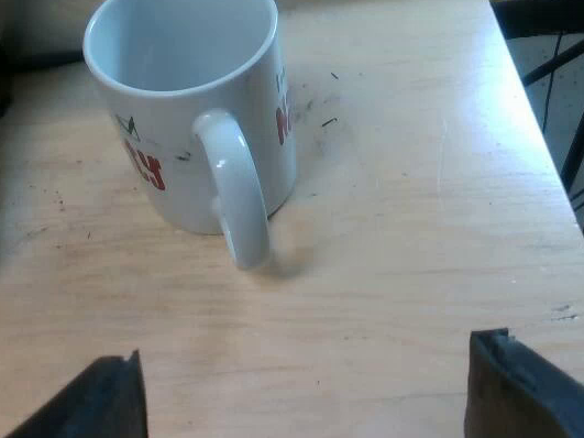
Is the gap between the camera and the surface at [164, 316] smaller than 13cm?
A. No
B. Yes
A
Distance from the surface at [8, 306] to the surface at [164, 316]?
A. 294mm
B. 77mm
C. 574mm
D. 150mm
B
